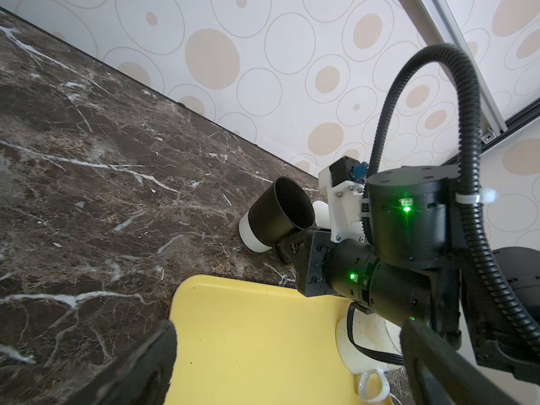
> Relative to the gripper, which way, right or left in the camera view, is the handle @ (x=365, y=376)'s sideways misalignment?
right
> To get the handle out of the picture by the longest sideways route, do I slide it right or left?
left
